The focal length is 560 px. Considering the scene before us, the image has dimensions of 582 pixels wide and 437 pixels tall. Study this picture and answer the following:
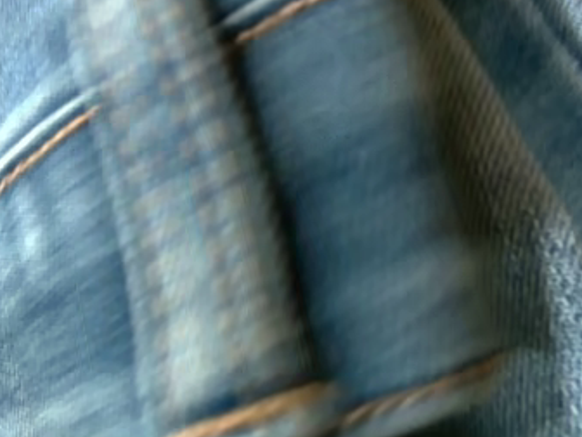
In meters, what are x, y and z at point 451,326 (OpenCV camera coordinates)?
(0.024, 0.016, 0.083)

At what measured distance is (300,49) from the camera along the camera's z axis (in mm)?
91

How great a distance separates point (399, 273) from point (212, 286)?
2.8cm

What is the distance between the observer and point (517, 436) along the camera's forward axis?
0.276ft

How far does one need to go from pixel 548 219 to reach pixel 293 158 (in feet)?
0.13

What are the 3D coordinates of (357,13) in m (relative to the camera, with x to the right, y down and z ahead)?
(0.011, -0.033, 0.091)

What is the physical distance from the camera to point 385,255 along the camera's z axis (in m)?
0.09

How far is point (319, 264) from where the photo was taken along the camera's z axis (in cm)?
8.5

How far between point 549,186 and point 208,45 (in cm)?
5.9

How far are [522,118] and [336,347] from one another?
0.05 m

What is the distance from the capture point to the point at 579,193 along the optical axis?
0.09m

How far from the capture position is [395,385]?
81mm

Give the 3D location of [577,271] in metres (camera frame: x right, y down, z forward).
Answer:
(0.044, 0.008, 0.085)

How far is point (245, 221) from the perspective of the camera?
0.09 m

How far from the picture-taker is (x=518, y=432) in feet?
0.28

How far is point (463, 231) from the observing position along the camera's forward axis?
0.09 meters

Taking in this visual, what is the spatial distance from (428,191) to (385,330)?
2.2 cm
